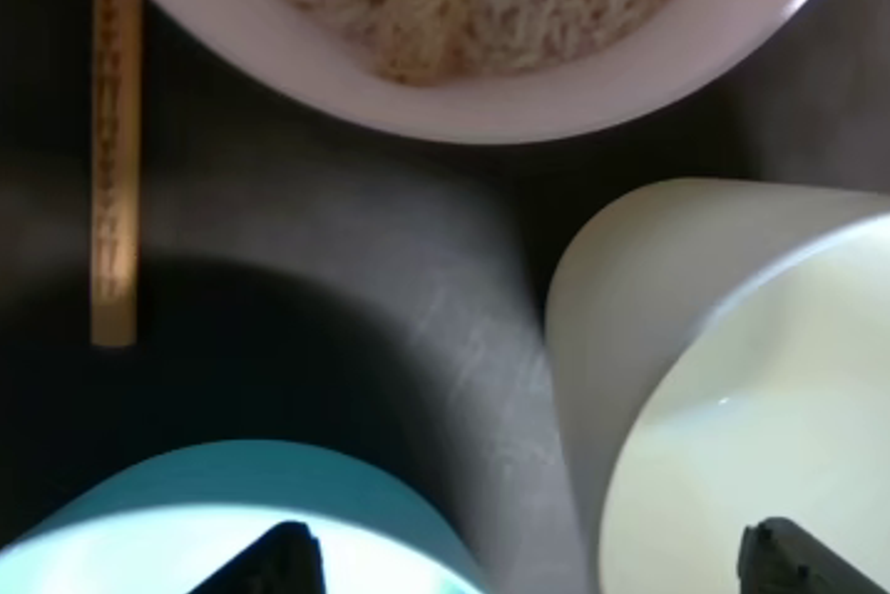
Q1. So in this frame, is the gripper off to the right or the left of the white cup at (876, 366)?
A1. Left

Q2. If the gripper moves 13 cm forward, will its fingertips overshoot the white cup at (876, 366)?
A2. Yep

